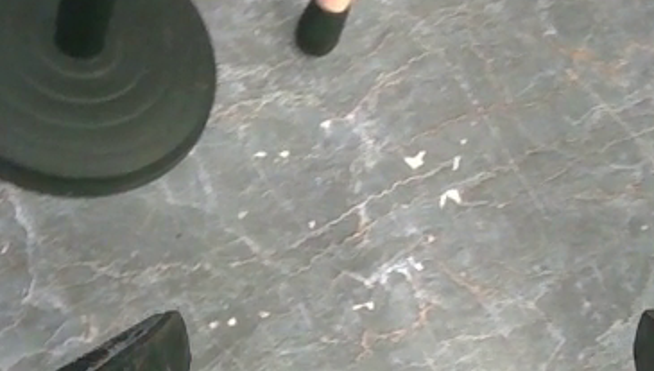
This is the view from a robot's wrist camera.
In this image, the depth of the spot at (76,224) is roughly 11.8 in.
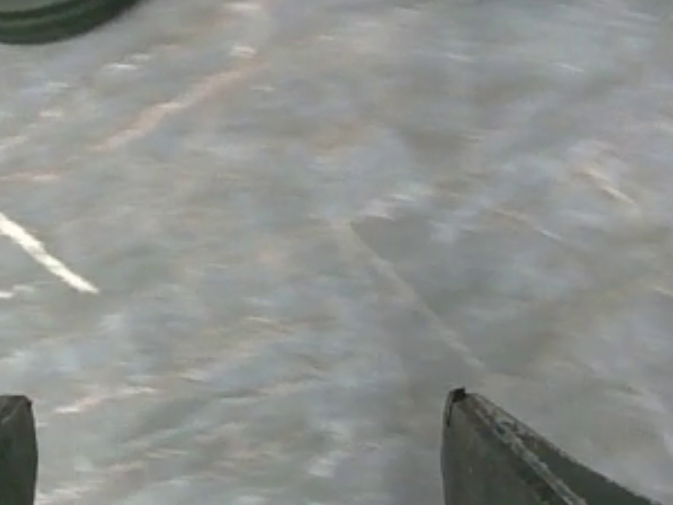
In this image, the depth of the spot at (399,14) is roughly 11.6 in.
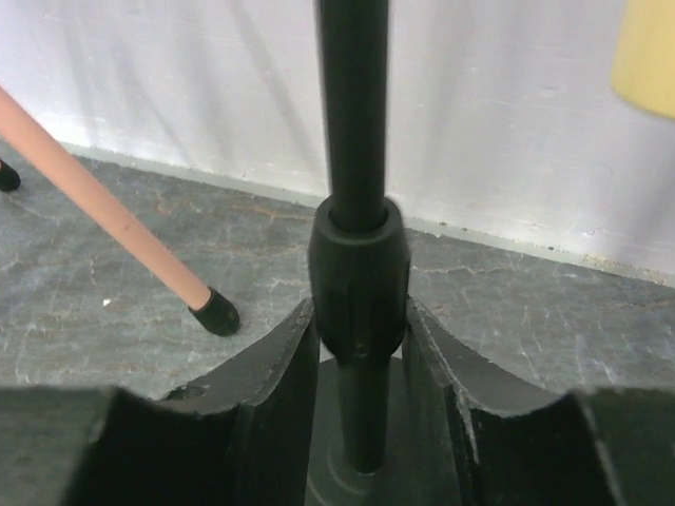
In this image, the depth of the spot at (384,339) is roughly 4.6 in.
